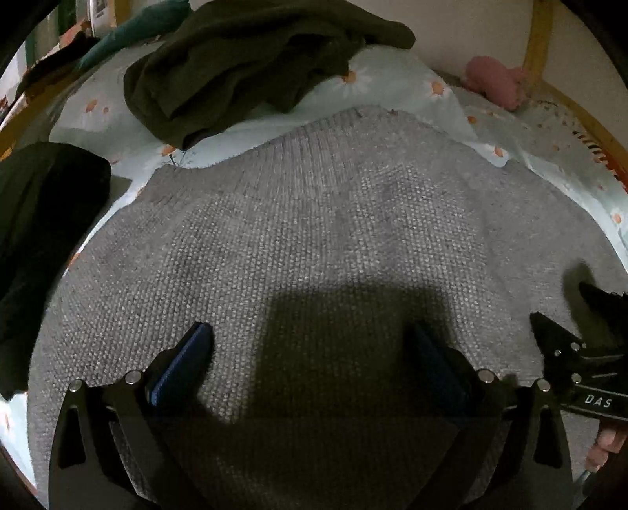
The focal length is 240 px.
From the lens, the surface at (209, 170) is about 0.191 m away.
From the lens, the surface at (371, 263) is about 0.114 m away.
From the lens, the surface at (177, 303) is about 0.102 m away.
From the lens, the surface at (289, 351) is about 0.092 m away.
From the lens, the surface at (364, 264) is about 0.114 m away.
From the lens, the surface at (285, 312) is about 0.104 m away.
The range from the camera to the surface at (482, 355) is 0.082 m.
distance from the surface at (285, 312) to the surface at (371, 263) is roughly 0.046 m
